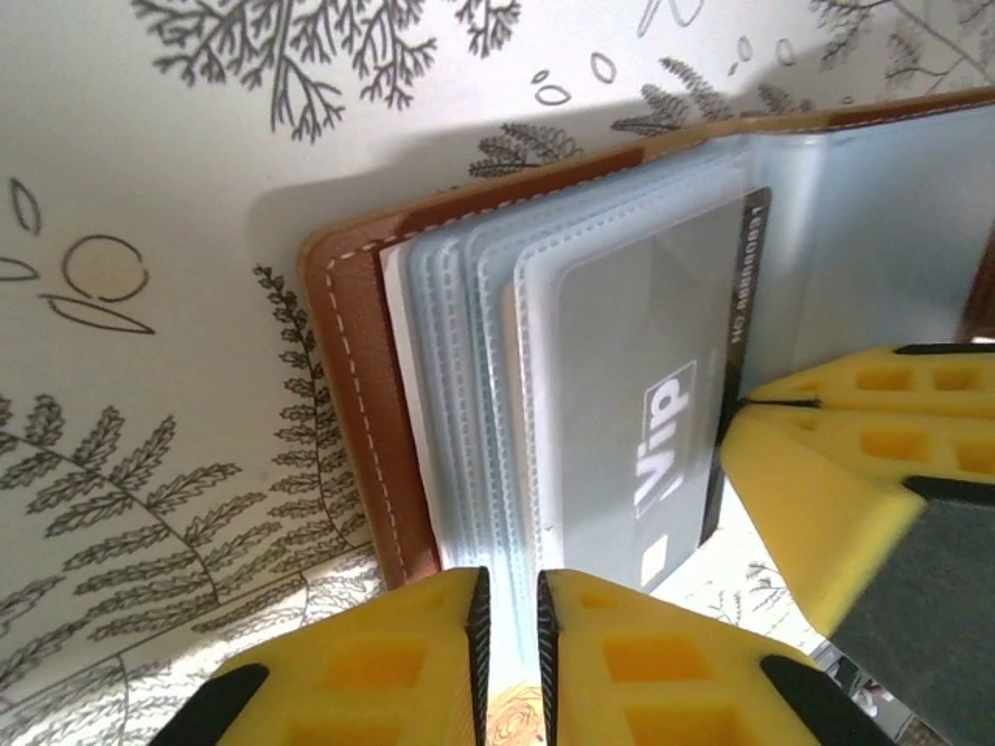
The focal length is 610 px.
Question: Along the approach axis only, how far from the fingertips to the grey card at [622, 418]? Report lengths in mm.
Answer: Still 18mm.

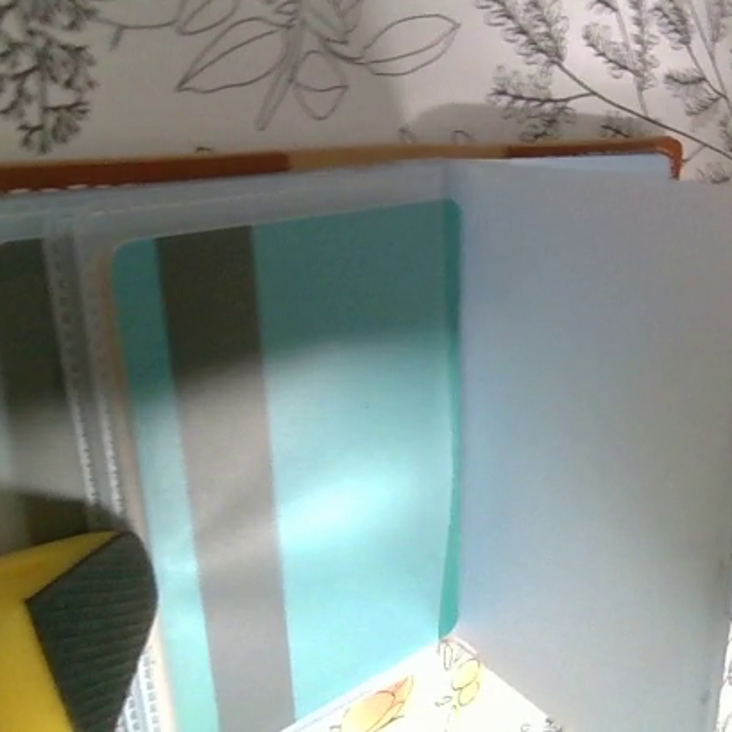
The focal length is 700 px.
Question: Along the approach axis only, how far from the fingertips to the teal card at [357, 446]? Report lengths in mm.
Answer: Still 24mm.

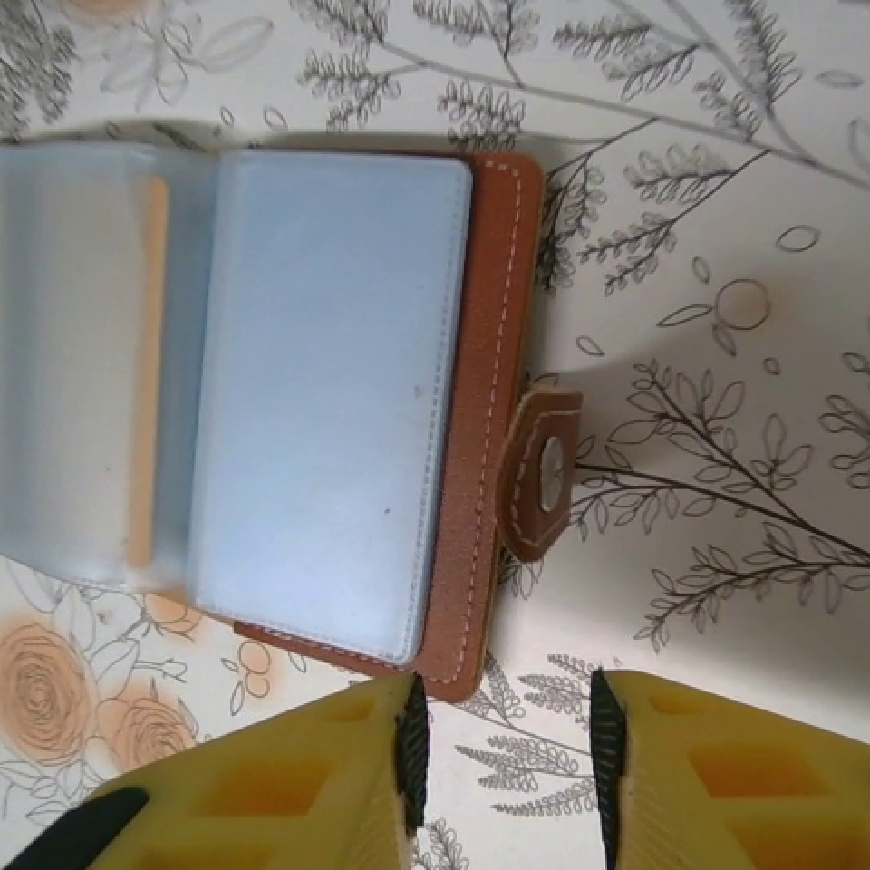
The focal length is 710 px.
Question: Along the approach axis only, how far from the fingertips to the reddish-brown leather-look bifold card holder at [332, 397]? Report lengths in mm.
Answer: Still 60mm.

